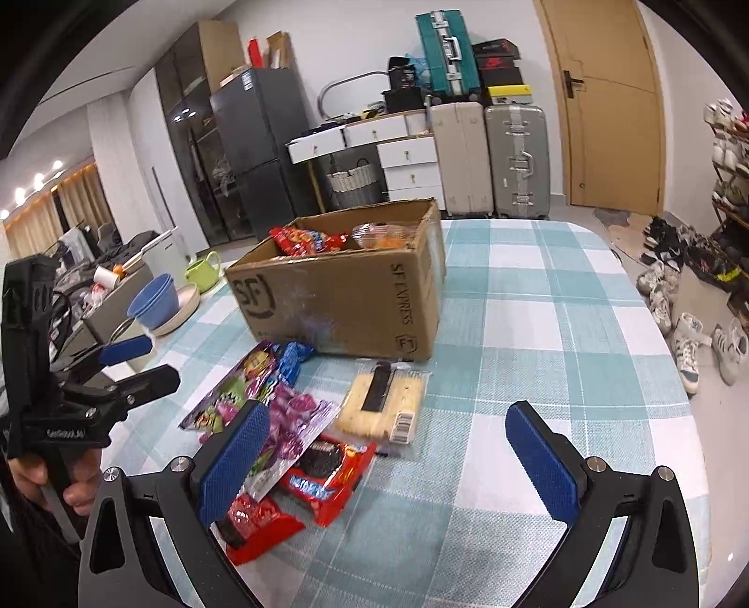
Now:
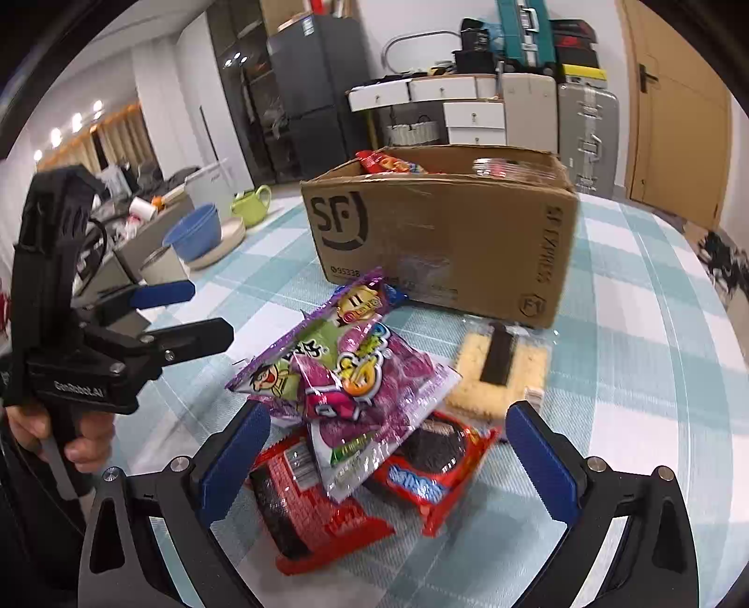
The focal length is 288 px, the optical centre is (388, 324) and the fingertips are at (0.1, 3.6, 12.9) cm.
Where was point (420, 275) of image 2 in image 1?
[319, 332]
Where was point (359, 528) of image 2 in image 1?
[275, 521]
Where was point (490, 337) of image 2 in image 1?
[373, 375]
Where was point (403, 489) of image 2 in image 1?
[298, 491]
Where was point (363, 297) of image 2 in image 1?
[260, 359]
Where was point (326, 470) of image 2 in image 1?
[247, 479]
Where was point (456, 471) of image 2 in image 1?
[336, 476]
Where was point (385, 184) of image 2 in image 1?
[277, 267]
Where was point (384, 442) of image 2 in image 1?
[286, 458]
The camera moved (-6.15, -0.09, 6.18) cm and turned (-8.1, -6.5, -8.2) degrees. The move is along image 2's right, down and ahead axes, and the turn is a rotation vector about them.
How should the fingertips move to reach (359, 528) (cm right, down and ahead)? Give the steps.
In image 1: (275, 521)
Lens distortion: too large to triangulate
Depth ≈ 11.7 cm
Right of the camera ≈ -1.4 cm
Down from the camera ≈ 10.2 cm
Offset = (right, down, depth) - fingertips = (-1.4, 10.2, 11.7) - (0.1, 3.6, 12.9) = (-1.5, 6.6, -1.2) cm
Between the fingers? no
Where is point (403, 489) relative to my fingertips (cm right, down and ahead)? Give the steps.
In image 1: (298, 491)
Lens distortion: too large to triangulate
Depth ≈ 12.4 cm
Right of the camera ≈ 0.7 cm
Down from the camera ≈ 8.1 cm
Offset = (right, down, depth) - fingertips = (0.7, 8.1, 12.4) - (0.1, 3.6, 12.9) = (0.6, 4.5, -0.5) cm
Between the fingers? no
